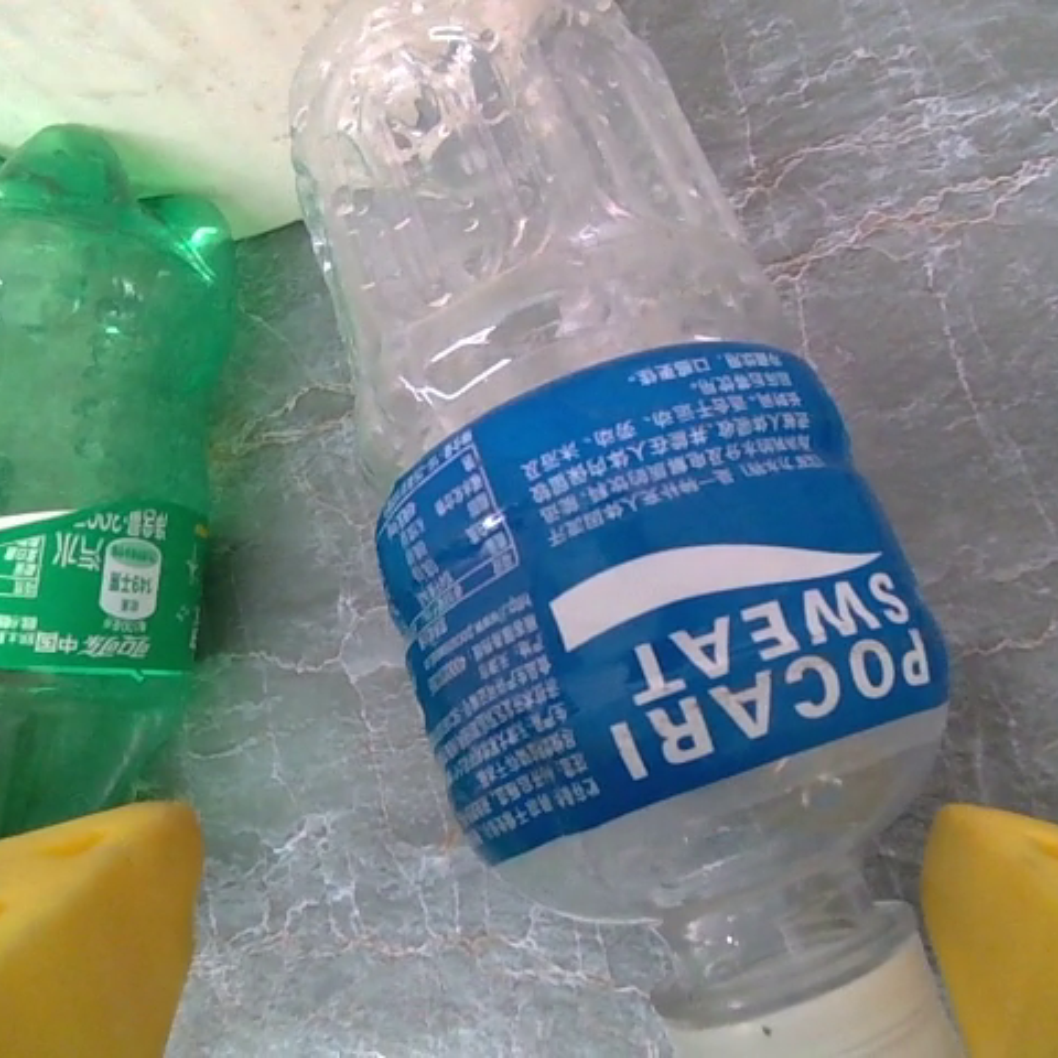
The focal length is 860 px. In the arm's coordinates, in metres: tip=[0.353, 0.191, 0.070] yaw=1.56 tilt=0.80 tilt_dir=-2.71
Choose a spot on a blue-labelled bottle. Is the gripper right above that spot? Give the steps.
Blue-labelled bottle: pixel (664, 618)
Going straight down, the gripper lands at: (565, 846)
Error right in the picture ≈ 0.016 m
Error up in the picture ≈ 0.022 m
Picture right, in the arm's axes = (cos(yaw), sin(yaw)) = (cos(1.56), sin(1.56)) = (0.011, 1.000)
Picture up, in the arm's axes = (-sin(yaw), cos(yaw)) = (-1.000, 0.011)
Move = error right × picture right + error up × picture up = 0.016 × (0.011, 1.000) + 0.022 × (-1.000, 0.011) = (-0.022, 0.016) m
Goal = tip + move = (0.353, 0.191) + (-0.022, 0.016) = (0.331, 0.207) m
Distance to move = √((-0.022)² + 0.016²) = 0.027 m
Lined up (within 0.02 m)? 0.027 ≥ 0.02, so no
